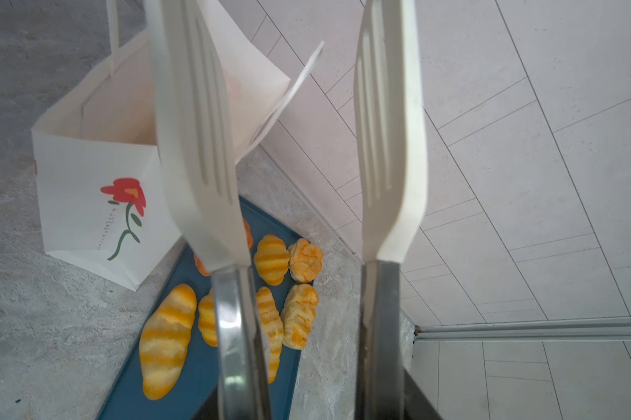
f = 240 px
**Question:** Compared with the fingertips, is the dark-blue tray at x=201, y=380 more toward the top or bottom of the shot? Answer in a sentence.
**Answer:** The dark-blue tray at x=201, y=380 is nearer the bottom of the shot than the fingertips.

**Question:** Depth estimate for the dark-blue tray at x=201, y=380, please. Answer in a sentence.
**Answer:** The range from the camera to the dark-blue tray at x=201, y=380 is 0.358 m.

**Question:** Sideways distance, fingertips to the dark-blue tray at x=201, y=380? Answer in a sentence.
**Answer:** The horizontal offset in the image from the tool tip to the dark-blue tray at x=201, y=380 is 0.157 m to the left.

